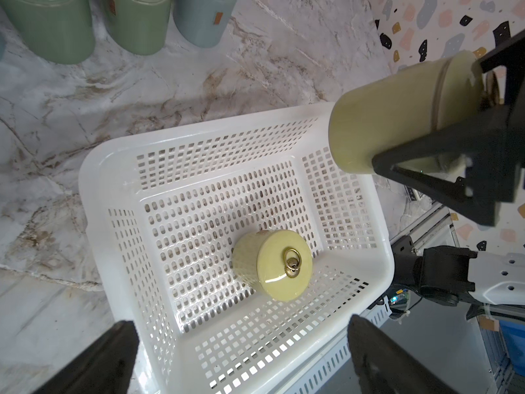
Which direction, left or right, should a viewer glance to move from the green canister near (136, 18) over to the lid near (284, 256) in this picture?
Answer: right
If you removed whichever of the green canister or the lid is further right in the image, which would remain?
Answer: the green canister
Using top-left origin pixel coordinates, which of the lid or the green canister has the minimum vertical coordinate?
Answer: the green canister
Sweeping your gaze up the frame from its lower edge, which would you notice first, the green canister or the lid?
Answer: the lid
